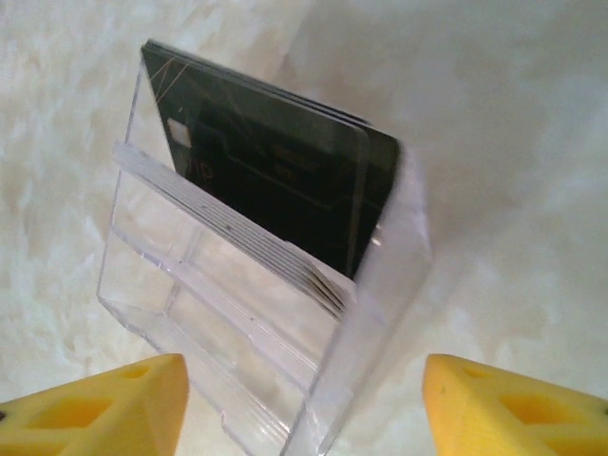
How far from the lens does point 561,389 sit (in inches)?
2.80

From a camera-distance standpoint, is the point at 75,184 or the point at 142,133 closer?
the point at 142,133

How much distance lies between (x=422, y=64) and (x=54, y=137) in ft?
0.84

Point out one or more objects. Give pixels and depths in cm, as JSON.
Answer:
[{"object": "credit cards", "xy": [275, 180], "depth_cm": 10.9}]

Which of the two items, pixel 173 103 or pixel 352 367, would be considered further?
pixel 352 367

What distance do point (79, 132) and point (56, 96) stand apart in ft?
0.15

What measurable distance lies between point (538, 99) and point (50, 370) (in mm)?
308

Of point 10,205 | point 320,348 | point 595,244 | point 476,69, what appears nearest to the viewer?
point 595,244

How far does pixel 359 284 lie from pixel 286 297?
0.243 feet

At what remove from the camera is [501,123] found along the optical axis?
5.07 inches

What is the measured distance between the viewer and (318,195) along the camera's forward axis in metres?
0.10

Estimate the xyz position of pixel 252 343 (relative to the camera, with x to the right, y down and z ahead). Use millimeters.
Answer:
(-24, 51, 171)

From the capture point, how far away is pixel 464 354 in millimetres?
129

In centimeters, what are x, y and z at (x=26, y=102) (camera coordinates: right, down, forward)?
(-21.8, -10.2, 29.0)

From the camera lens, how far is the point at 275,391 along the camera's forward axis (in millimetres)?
164

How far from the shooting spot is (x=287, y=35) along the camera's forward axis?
17.5 cm

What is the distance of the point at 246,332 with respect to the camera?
0.569ft

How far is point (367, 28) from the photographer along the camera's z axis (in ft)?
0.51
